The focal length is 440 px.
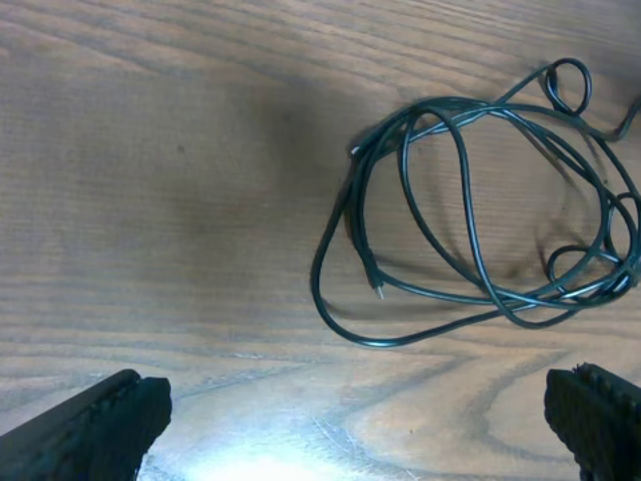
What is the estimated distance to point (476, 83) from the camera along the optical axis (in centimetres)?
32.5

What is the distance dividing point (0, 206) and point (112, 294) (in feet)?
0.25

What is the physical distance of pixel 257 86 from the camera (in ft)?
0.95

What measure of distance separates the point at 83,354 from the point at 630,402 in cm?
24.8

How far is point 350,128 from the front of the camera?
0.30 metres

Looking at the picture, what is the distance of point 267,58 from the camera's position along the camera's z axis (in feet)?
0.97

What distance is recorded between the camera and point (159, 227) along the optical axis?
25.9 cm

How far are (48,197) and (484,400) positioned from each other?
0.945 feet

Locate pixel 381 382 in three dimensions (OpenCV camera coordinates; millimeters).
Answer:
(38, 88, 265)

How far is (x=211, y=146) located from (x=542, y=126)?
253 millimetres

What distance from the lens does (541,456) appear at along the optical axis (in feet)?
0.90

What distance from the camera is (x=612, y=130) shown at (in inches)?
13.56

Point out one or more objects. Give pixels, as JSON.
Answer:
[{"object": "cables", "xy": [464, 174]}]

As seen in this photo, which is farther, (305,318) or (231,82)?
(231,82)

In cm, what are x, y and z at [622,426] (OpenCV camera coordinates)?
(5.2, 3.2, 7.0)

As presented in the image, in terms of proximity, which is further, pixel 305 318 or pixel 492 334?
pixel 492 334

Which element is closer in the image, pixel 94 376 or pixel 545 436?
pixel 94 376

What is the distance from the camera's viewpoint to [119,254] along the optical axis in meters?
0.25
